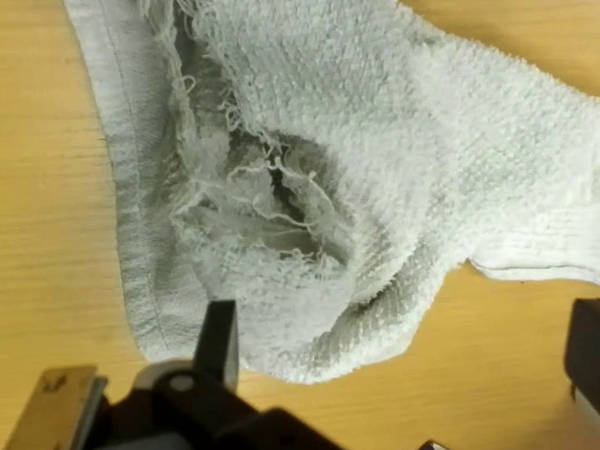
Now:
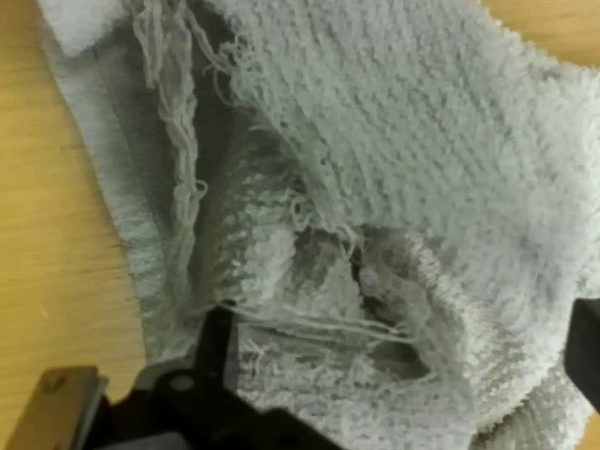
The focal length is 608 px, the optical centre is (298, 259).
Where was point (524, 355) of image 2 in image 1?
[390, 243]
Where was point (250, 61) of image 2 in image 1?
[208, 8]
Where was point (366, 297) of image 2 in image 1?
[281, 186]
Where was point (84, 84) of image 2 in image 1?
[88, 13]
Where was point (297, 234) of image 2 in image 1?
[231, 135]
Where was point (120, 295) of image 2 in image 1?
[101, 178]
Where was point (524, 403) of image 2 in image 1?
[392, 282]
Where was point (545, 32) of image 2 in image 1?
[443, 9]
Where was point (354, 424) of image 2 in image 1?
[259, 271]
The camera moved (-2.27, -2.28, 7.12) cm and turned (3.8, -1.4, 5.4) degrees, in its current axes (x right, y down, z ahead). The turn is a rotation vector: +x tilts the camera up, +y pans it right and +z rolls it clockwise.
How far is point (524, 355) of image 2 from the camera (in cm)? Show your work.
In image 1: (390, 243)
Lens distortion: small
With the camera's turn undone = (390, 243) rotated by (-3.8, 1.4, -5.4) degrees = (405, 274)
Parallax in x = 405 - 524 = -119 px
Pixels from centre = 405 - 298 = 107 px
Depth = (focal length * move right - pixels from centre * move ahead) / parallax = (608 * (-2.27) - 107 * 7.12) / (-119) = (-1380.16 - 761.84) / (-119) = -2142 / (-119) = 18.0 cm
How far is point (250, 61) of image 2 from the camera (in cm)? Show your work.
In image 1: (208, 8)
Lens distortion: small
With the camera's turn undone = (208, 8) rotated by (-3.8, 1.4, -5.4) degrees = (204, 63)
Parallax in x = 204 - 250 = -46 px
Pixels from centre = 204 - 298 = -94 px
Depth = (focal length * move right - pixels from centre * move ahead) / parallax = (608 * (-2.27) - (-94) * 7.12) / (-46) = (-1380.16 - (-669.28)) / (-46) = -710.88 / (-46) = 15.5 cm
